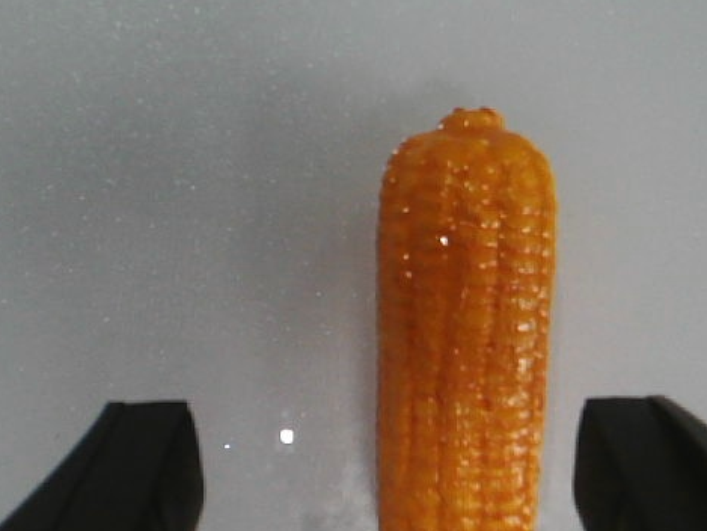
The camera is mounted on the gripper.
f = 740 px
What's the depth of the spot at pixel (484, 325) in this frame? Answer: About 16.5 centimeters.
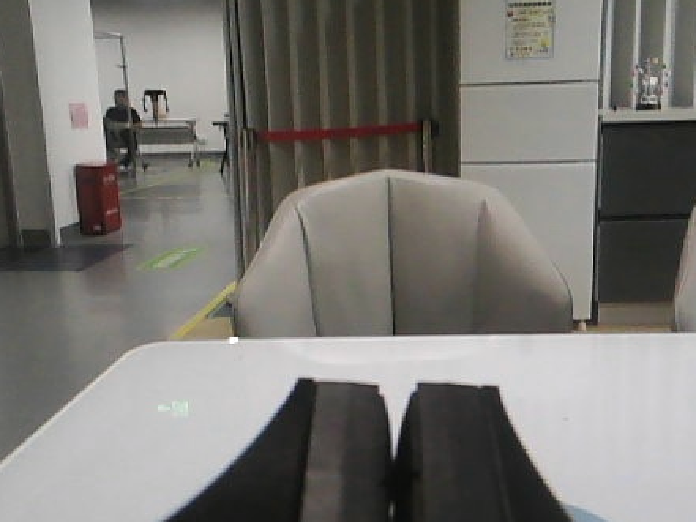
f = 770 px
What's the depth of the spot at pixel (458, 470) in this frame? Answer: About 9.2 centimeters.
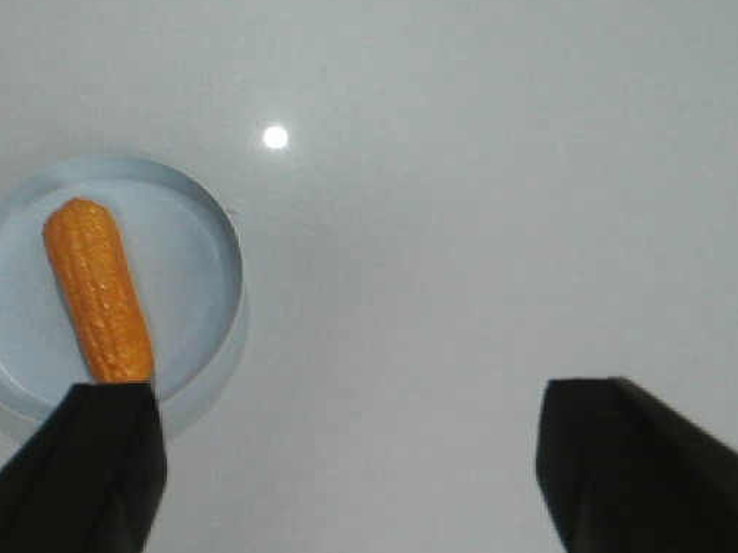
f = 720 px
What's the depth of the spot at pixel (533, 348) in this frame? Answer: About 49.1 centimeters.
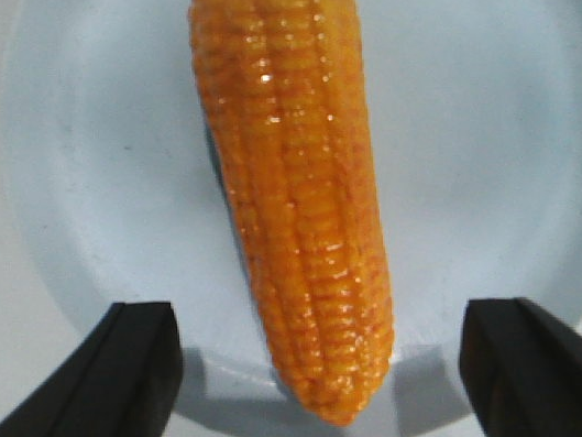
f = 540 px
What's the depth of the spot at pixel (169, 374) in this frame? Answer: About 10.6 centimeters.
